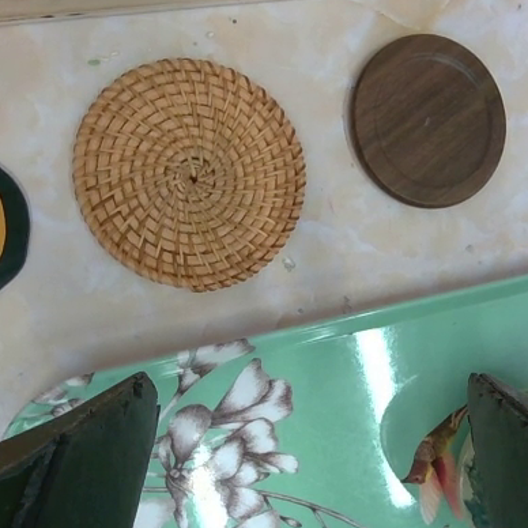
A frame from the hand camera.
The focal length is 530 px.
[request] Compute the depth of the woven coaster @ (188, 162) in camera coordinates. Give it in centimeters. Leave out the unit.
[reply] 24.8
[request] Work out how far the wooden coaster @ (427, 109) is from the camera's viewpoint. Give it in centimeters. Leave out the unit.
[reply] 27.8
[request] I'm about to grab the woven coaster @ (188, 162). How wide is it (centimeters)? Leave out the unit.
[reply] 10.7
